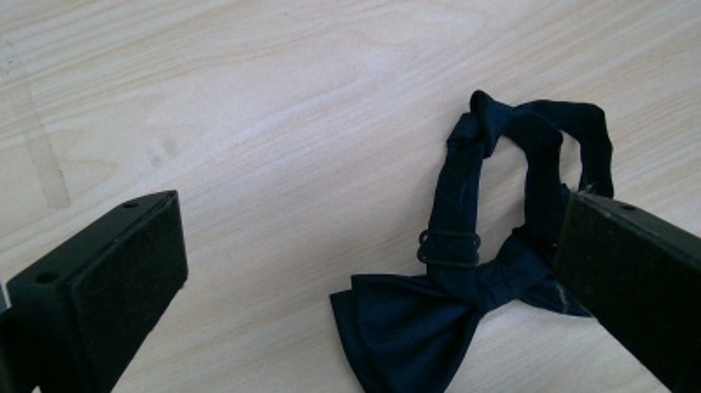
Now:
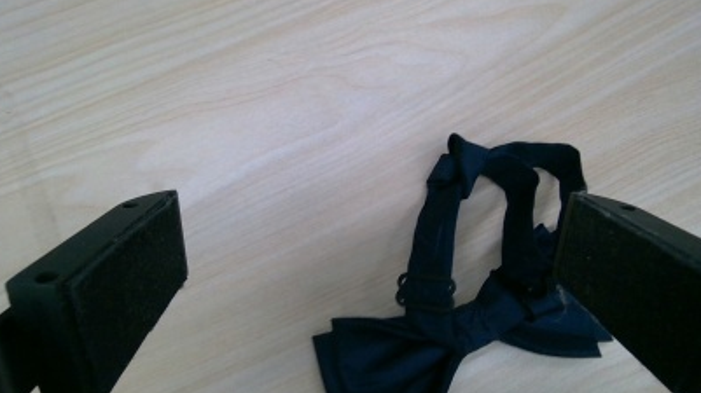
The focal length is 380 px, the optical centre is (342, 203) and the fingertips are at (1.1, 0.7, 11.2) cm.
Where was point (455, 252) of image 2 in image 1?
[479, 209]
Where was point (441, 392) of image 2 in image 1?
[462, 348]
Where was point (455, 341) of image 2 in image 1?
[478, 297]
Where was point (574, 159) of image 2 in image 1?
[599, 120]
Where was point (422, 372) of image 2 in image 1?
[443, 329]
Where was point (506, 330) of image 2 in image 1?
[527, 288]
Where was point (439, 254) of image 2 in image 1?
[462, 211]
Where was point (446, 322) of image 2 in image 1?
[470, 278]
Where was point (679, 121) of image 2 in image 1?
out of view
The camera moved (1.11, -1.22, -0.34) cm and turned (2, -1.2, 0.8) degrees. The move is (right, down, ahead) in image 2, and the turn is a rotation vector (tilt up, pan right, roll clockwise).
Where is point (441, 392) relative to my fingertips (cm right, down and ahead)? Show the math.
Match in image 1: (462, 348)
Lens distortion: small
With the camera's turn undone = (462, 348) rotated by (-2, 1.2, -0.8) degrees = (475, 363)
Shift in x = 475 - 441 = 34 px
Pixels from centre = 475 - 342 = 133 px
Depth = (focal length · move right - pixels from centre · move ahead) / shift = (380 · 1.11 - 133 · (-0.34)) / 34 = (421.8 - (-45.22)) / 34 = 467.02 / 34 = 13.7 cm
Right of the camera = (x - centre x) · depth / focal length = (441 - 342) · 13.7 / 380 = 3.6 cm
Down from the camera = (y - centre y) · depth / focal length = (392 - 203) · 13.7 / 380 = 6.8 cm
Offset = (right, down, depth) - fingertips = (3.6, 6.8, 13.7) - (1.1, 0.7, 11.2) = (2.5, 6.1, 2.5) cm
Between the fingers? no
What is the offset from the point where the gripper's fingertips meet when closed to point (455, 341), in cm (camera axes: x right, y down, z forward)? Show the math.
Match in image 1: (478, 297)
Lens distortion: small
With the camera's turn undone = (478, 297) rotated by (-2, 1.2, -0.8) degrees = (490, 310)
Shift in x = 490 - 455 = 35 px
Pixels from centre = 490 - 342 = 148 px
Depth = (focal length · move right - pixels from centre · move ahead) / shift = (380 · 1.11 - 148 · (-0.34)) / 35 = (421.8 - (-50.32)) / 35 = 472.12 / 35 = 13.5 cm
Right of the camera = (x - centre x) · depth / focal length = (455 - 342) · 13.5 / 380 = 4.0 cm
Down from the camera = (y - centre y) · depth / focal length = (341 - 203) · 13.5 / 380 = 4.9 cm
Offset = (right, down, depth) - fingertips = (4.0, 4.9, 13.5) - (1.1, 0.7, 11.2) = (2.9, 4.2, 2.3) cm
Between the fingers? no
